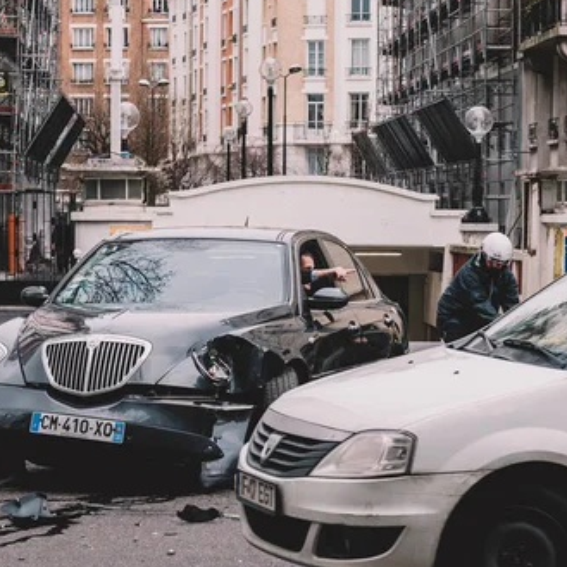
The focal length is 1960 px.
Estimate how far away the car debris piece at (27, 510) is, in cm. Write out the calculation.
Edge pixels: (2, 516), (48, 500)
Physical size ≈ 24.8 cm
Size in pixels = √((48 - 2)² + (516 - 500)²) = 49 px
Depth = focal length × physical size / size in pixels = 1960 × 24.8 / 49 = 992.0 cm
